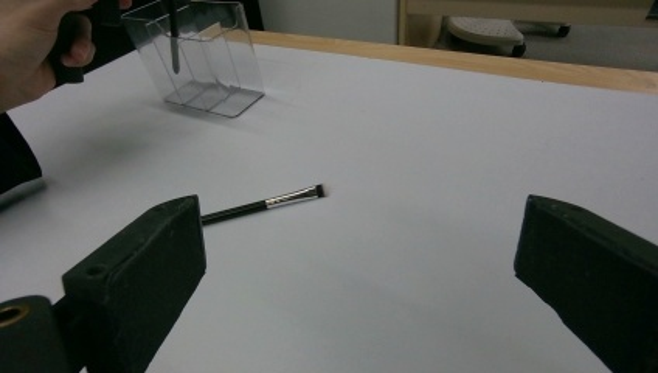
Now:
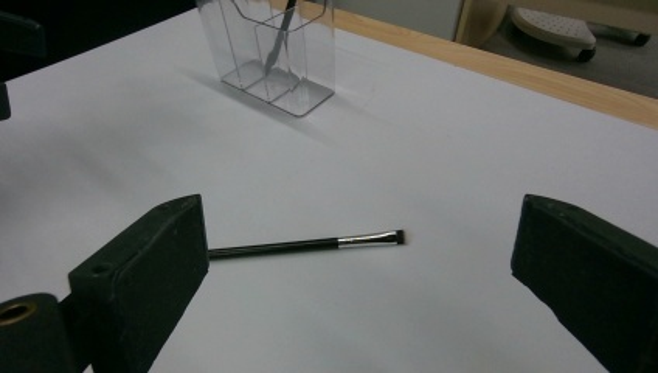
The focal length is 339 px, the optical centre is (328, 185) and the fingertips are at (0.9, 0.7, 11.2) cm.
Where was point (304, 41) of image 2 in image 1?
[231, 58]
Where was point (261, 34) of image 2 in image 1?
[191, 58]
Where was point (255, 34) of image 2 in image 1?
[185, 59]
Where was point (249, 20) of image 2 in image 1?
[177, 44]
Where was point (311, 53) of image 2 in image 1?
[239, 67]
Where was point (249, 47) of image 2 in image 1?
[185, 71]
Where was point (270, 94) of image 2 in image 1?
[207, 104]
